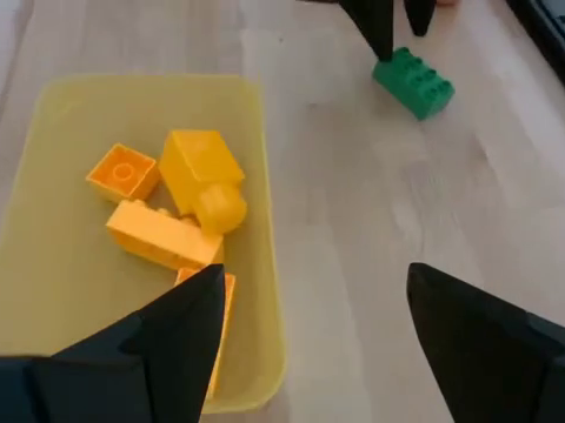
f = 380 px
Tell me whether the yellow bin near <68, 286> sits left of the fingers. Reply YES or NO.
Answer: YES
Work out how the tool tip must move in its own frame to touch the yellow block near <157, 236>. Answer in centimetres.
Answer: Left: 7.6 centimetres, then down: 2.8 centimetres, then forward: 9.2 centimetres
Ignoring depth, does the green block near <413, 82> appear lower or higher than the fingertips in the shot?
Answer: Higher
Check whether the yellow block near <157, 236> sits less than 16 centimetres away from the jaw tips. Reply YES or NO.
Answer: YES
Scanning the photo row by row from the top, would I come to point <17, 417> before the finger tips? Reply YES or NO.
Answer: NO
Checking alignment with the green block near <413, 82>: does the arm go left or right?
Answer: Right
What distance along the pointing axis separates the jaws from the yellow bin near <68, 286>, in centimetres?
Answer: 9.6 centimetres
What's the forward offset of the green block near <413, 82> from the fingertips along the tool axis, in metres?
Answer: 0.224 metres
